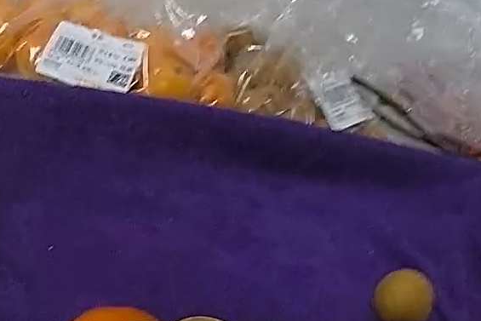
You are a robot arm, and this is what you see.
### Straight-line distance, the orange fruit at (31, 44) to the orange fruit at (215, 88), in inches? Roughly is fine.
4 inches

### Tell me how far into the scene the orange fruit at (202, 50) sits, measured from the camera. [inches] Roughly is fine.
12 inches

